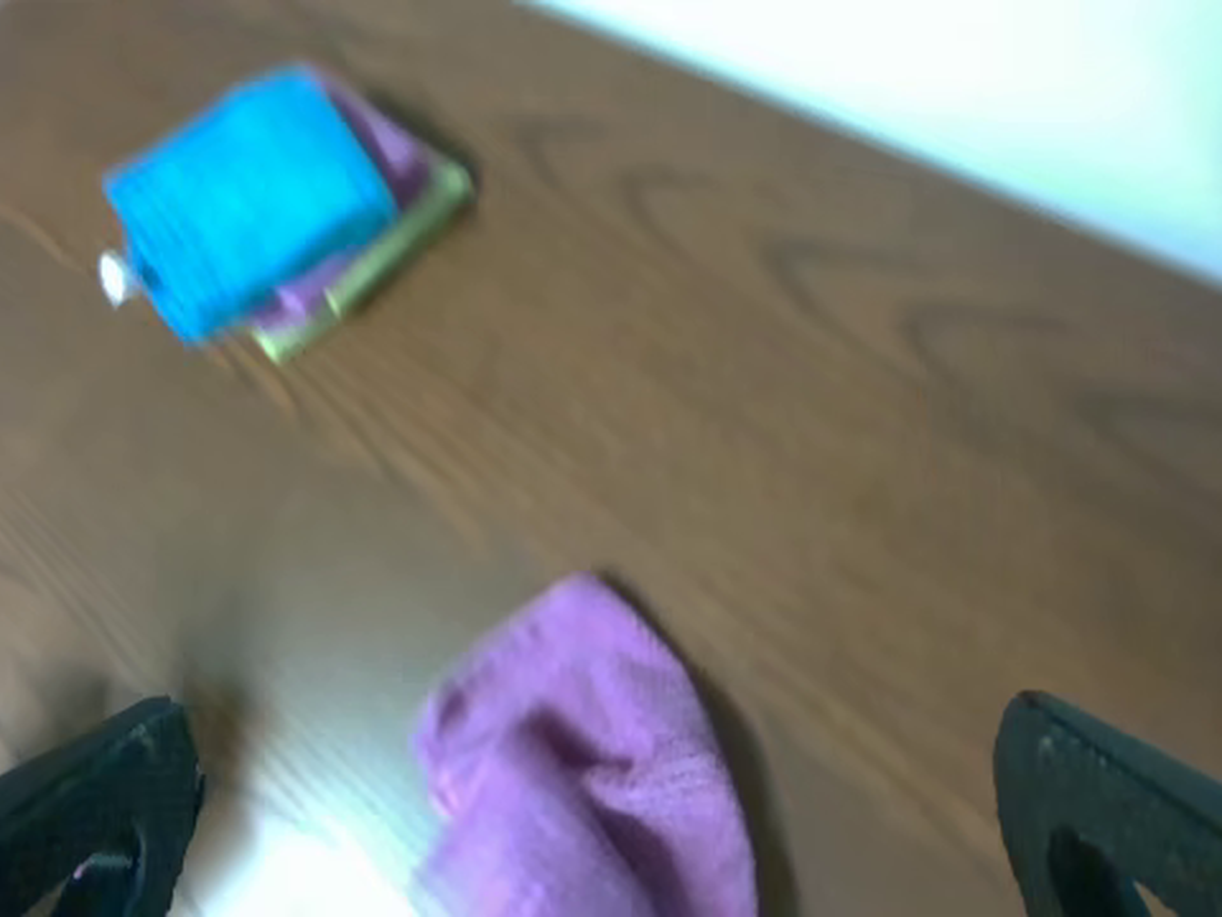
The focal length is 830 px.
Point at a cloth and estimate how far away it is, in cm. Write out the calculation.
Pixel: (566, 739)
Edge pixels: (416, 746), (716, 746)
Size in the image = 716 - 416 = 300 px
Physical size ≈ 16.3 cm
Depth = focal length × physical size / size in the image = 830 × 16.3 / 300 = 45.1 cm
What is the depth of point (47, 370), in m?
0.576
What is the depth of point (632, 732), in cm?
42.6
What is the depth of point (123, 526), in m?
0.526
